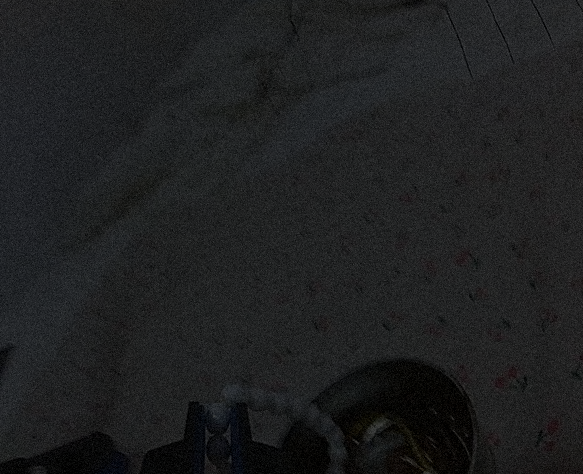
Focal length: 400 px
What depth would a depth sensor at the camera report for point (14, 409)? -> about 35.4 centimeters
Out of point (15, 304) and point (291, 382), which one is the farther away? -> point (15, 304)
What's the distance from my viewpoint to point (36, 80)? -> about 80.1 centimeters
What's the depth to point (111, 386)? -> about 40.7 centimeters
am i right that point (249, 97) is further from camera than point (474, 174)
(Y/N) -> Y
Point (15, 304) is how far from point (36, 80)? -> about 58.7 centimeters
